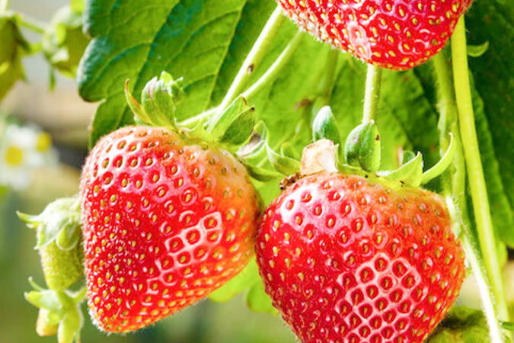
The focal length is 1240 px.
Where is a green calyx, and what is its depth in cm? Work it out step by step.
Location: (202, 126)
Edge pixels: (125, 92), (262, 141)
Size in pixels = √((262 - 125)² + (141 - 92)²) = 145 px
True size ≈ 2.6 cm
Distance from the camera = focal length × true size / size in pixels = 1240 × 2.6 / 145 = 22.2 cm
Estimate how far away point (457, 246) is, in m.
0.213
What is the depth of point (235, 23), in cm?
26.1
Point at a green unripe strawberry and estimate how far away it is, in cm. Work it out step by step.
Location: (59, 242)
Edge pixels: (55, 200), (62, 290)
Size in pixels = √((62 - 55)² + (290 - 200)²) = 90 px
True size ≈ 1.8 cm
Distance from the camera = focal length × true size / size in pixels = 1240 × 1.8 / 90 = 24.8 cm
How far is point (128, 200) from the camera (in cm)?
21.7
